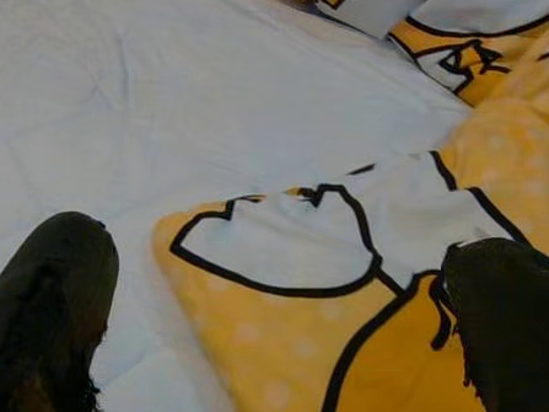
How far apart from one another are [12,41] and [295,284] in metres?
0.374

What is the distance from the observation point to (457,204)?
0.310 meters

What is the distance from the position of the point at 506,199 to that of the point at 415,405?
0.142 m

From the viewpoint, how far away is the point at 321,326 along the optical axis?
0.247 meters

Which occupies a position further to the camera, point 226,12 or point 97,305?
point 226,12

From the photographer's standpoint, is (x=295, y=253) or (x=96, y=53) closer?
(x=295, y=253)

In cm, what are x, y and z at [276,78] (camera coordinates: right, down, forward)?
(0.2, -11.4, 44.6)

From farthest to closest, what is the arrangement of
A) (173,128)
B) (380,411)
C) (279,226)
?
1. (173,128)
2. (279,226)
3. (380,411)

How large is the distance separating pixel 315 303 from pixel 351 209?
78 millimetres

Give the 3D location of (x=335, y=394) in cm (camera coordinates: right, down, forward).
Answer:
(2.8, 8.6, 22.9)

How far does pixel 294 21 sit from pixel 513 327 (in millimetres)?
491

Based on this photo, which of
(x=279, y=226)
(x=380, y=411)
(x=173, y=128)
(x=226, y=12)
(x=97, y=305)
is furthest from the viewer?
(x=226, y=12)

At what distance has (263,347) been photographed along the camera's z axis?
237mm

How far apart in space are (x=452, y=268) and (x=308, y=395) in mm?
144

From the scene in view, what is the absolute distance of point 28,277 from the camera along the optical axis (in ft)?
0.238

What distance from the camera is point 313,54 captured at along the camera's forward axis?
0.478 meters

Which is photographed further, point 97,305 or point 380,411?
point 380,411

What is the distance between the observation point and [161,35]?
0.485 m

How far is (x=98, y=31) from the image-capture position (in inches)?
18.92

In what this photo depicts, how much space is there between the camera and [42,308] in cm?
6.8

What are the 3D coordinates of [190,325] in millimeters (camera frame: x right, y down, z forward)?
(-44, 62, 258)

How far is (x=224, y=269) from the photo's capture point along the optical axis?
0.262 meters

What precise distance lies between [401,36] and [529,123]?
16.7 cm
